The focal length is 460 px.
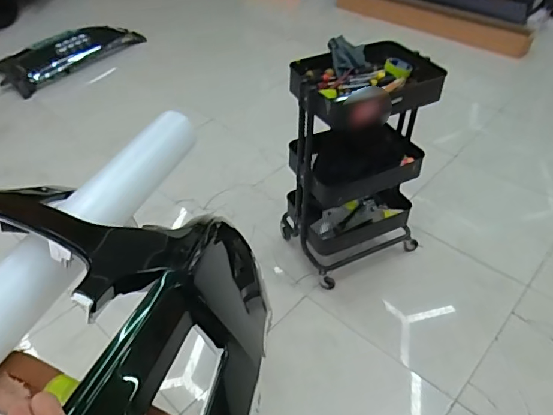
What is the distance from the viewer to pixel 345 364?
1.531m

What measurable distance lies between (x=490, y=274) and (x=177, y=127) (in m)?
1.389

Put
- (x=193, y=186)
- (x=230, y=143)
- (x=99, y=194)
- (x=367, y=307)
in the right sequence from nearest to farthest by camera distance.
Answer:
(x=99, y=194) < (x=367, y=307) < (x=193, y=186) < (x=230, y=143)

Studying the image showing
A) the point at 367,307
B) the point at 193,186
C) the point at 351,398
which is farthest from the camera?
the point at 193,186

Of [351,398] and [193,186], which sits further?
[193,186]

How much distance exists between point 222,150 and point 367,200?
833mm

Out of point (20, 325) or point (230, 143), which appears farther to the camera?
point (230, 143)

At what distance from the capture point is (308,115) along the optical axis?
1392 mm

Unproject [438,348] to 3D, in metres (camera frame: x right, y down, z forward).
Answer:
(0.533, 0.465, 1.516)

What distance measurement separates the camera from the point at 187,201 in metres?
2.156

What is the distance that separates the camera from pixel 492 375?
4.751 ft

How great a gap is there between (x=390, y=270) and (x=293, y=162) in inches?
24.32

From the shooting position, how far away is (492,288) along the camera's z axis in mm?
1687

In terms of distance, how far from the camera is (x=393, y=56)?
1556mm

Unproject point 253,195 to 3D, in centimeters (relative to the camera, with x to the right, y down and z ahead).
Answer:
(-10.7, -5.8, 215.4)

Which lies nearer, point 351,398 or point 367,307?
point 351,398

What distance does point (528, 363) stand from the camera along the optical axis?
1.521 meters

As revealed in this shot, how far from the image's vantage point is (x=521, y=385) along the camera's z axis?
143.8cm

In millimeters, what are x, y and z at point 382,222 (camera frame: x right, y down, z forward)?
(407, 56, 1763)

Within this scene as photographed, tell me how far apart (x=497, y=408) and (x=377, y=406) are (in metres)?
0.355

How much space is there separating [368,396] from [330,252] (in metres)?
0.521

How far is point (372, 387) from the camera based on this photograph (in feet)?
4.868

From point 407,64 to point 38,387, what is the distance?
1.400 m
